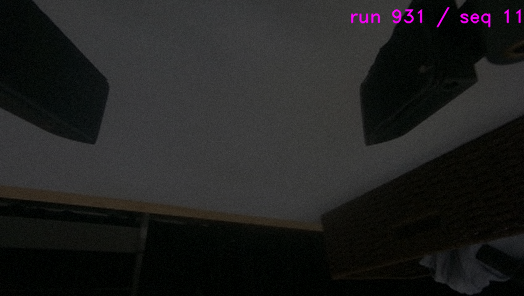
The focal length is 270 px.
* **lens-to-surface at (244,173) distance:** 37.7 centimetres.
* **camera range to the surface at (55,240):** 143.9 centimetres.
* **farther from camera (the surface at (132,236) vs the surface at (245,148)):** The surface at (132,236).
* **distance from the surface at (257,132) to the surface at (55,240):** 167.3 centimetres.
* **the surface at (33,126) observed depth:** 26.1 centimetres.
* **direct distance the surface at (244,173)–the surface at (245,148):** 6.2 centimetres.
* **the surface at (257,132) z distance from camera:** 30.2 centimetres.
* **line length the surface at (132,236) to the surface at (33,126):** 156.7 centimetres.
